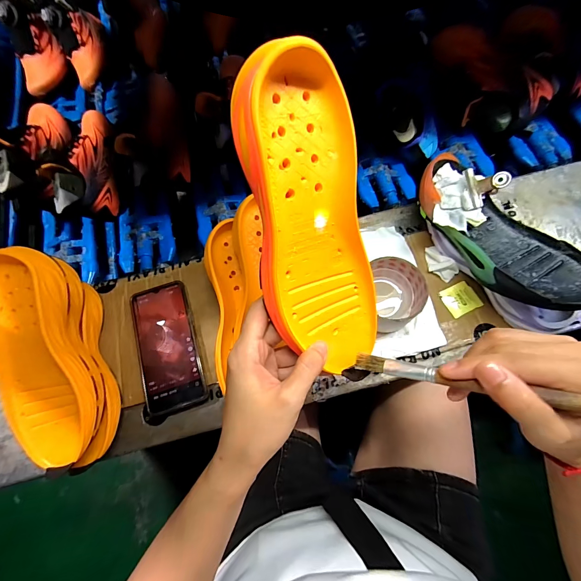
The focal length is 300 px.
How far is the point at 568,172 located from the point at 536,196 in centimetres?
7.1

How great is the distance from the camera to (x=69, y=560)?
0.970 m

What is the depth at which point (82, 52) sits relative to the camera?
2.016ft

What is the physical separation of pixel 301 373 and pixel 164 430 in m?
0.258

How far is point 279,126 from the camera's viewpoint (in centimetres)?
19.6

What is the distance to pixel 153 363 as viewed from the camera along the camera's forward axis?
38.7 cm

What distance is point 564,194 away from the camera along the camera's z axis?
1.487 feet

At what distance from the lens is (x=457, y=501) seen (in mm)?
388

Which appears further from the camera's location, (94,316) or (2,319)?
(94,316)

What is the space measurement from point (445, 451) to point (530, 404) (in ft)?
0.888

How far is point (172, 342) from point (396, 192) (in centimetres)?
41.8

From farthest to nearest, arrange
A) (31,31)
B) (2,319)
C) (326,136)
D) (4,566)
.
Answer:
1. (4,566)
2. (31,31)
3. (2,319)
4. (326,136)

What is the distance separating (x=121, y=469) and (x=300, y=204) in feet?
4.019

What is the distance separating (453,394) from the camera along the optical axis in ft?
0.751

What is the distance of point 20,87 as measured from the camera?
626mm

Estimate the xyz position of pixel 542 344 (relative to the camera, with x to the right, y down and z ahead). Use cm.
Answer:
(17.5, 3.7, 20.6)

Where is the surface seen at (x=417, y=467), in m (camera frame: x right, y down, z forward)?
(0.172, 0.240, 0.403)

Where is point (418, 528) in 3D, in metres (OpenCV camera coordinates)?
(0.163, 0.302, 0.377)

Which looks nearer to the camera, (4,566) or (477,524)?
(477,524)

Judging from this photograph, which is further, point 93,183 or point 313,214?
point 93,183

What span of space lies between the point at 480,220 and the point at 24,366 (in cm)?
56.9

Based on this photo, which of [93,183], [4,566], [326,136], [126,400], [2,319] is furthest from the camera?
[4,566]

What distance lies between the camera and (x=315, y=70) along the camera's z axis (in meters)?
0.187
